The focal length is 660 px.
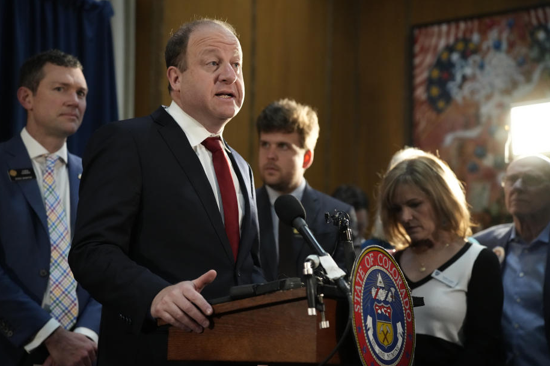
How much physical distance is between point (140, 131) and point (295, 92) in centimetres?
464

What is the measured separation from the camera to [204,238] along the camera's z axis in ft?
5.44

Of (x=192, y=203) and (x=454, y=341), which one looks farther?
(x=454, y=341)

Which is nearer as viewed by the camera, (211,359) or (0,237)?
(211,359)

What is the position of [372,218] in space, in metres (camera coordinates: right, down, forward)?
(0.96, 0.35, 6.54)

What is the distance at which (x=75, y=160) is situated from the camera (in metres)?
2.95

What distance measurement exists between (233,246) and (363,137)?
5.53 meters

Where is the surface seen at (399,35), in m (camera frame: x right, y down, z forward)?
(1.32, -1.57, 7.07)

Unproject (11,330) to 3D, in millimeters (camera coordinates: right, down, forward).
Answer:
(-958, 538, 2399)

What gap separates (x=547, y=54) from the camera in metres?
6.09

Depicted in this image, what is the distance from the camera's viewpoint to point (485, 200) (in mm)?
6295

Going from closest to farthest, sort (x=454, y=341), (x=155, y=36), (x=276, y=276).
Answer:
(x=454, y=341)
(x=276, y=276)
(x=155, y=36)

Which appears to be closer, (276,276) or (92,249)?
(92,249)

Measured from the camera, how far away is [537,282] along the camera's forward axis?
3047 millimetres

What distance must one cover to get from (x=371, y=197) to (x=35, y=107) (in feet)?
15.1

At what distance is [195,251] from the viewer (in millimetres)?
1651

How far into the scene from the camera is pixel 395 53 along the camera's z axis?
23.2ft

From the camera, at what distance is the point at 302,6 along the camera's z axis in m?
6.41

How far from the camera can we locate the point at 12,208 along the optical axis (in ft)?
8.49

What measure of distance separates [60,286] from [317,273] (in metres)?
1.55

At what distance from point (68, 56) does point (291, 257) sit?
1.40 meters

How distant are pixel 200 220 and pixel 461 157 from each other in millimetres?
5240

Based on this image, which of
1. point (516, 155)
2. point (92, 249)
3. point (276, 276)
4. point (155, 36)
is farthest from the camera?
point (155, 36)
